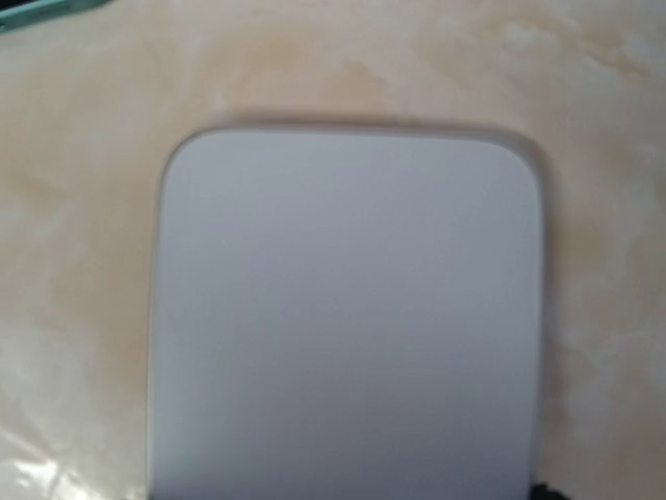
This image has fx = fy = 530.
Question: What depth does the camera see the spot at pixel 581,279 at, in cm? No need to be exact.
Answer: 10 centimeters from the camera.

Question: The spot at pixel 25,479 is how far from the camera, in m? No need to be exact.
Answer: 0.10 meters from the camera.

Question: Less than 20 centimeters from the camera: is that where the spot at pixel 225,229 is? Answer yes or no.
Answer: Yes

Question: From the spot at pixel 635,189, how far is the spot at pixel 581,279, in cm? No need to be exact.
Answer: About 2 centimeters.

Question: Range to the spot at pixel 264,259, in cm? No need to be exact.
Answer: About 9 centimeters.

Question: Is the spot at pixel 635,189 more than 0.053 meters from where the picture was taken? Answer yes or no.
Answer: Yes

